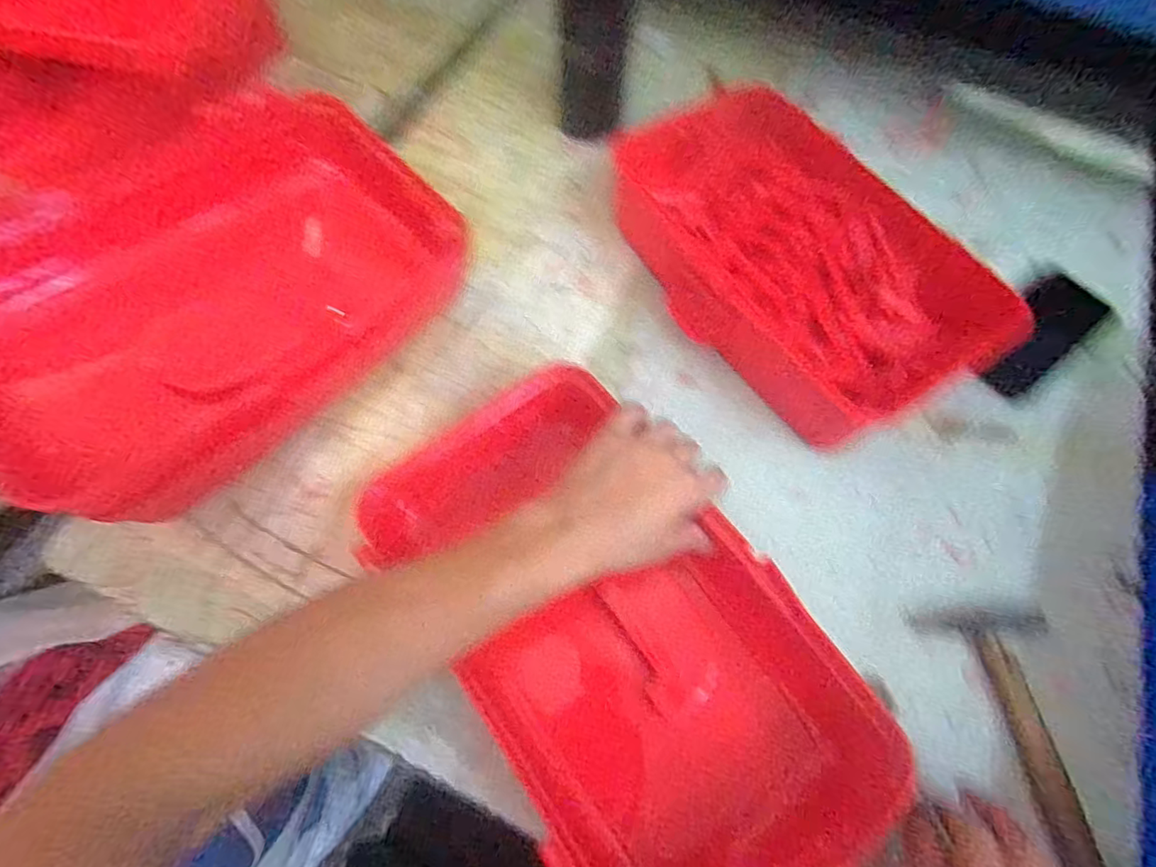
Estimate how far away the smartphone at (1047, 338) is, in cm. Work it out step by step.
Edges: (1083, 286), (985, 384)
Real span parallel to the image plane ~ 13.5 cm
Span in the image = sqrt((1083 - 985)**2 + (384 - 286)**2) = 139 px
Focal length ~ 550 px
Distance from the camera = focal length * real span / span in the image = 550 * 13.5 / 139 = 53.4 cm
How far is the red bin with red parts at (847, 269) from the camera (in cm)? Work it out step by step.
Edges: (642, 126), (935, 390)
Real span parallel to the image plane ~ 37.6 cm
Span in the image = sqrt((935 - 642)**2 + (390 - 126)**2) = 394 px
Distance from the camera = focal length * real span / span in the image = 550 * 37.6 / 394 = 52.5 cm
